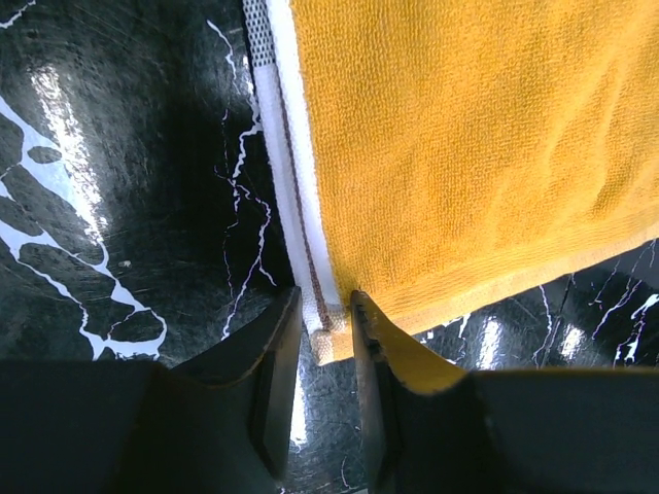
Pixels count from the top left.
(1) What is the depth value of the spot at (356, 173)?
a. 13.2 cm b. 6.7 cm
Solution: a
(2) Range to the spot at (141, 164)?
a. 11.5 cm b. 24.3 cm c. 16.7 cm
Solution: a
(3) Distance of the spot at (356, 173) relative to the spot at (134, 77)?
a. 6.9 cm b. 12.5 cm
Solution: a
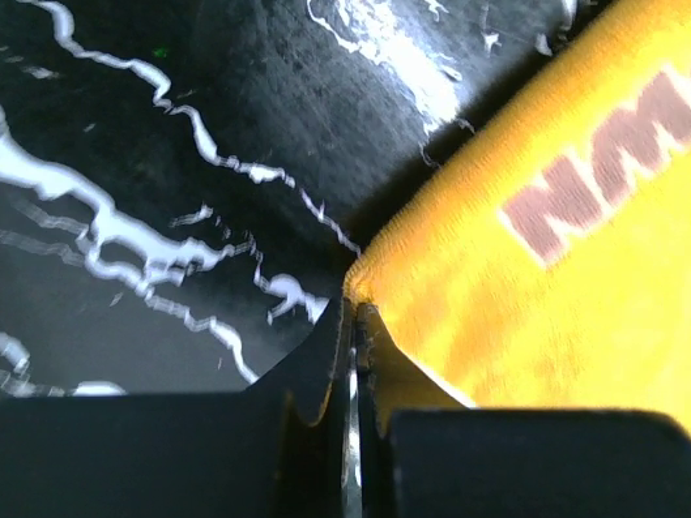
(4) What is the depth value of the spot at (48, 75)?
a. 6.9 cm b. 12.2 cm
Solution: b
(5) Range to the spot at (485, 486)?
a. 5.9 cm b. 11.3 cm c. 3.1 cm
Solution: c
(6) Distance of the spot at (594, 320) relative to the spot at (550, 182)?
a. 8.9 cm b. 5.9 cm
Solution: b
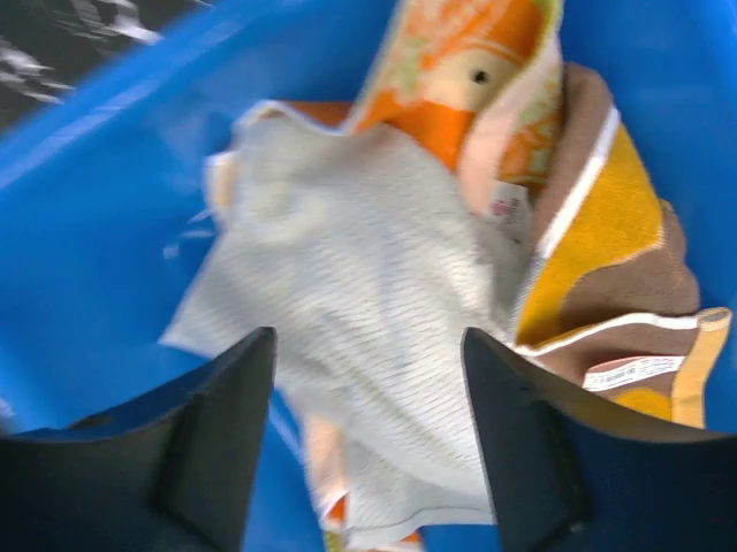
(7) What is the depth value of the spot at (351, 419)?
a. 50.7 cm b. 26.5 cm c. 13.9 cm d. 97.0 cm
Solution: b
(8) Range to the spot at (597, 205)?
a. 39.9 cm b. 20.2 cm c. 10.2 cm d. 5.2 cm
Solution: b
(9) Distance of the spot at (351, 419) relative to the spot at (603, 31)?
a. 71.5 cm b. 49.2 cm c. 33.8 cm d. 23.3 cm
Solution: d
